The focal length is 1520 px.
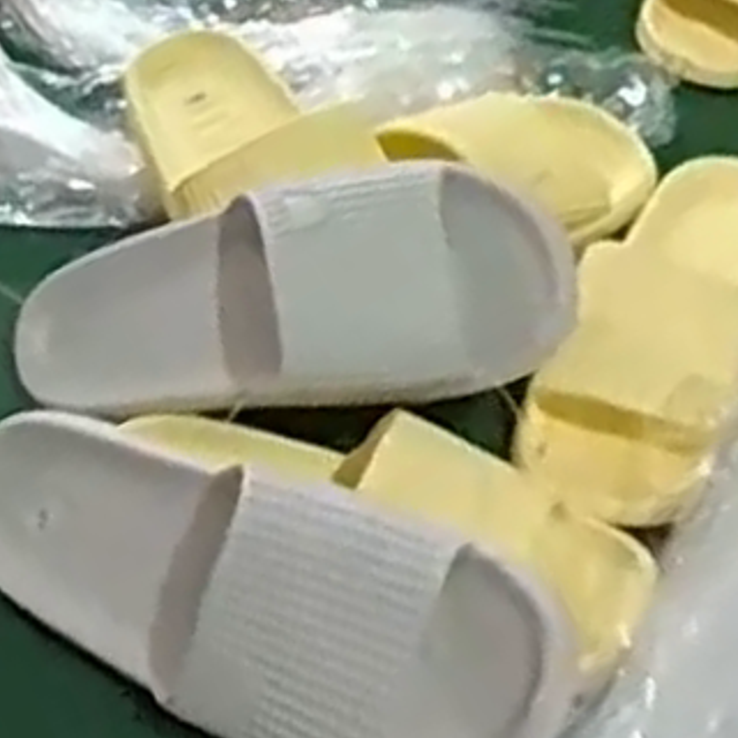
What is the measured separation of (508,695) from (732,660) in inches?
3.34

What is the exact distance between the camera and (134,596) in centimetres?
62.7

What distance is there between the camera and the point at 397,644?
1.872ft

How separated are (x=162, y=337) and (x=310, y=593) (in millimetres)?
181

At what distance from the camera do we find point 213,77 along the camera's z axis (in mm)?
825

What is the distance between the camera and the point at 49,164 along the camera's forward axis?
0.83 metres

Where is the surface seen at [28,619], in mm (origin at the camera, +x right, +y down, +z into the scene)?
(-143, 105, 643)

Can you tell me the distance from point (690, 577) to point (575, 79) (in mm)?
351

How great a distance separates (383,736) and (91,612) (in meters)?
0.14

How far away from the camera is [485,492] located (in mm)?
649

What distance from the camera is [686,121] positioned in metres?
0.87

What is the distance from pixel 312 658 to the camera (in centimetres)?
57.0

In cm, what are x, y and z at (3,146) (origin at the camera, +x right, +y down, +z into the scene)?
(-20.4, -12.4, 82.7)

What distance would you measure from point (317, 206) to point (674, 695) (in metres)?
0.24

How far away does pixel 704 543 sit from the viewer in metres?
0.63

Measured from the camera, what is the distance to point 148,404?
69.7 centimetres

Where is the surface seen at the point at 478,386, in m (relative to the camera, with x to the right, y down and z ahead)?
(0.046, 0.007, 0.665)
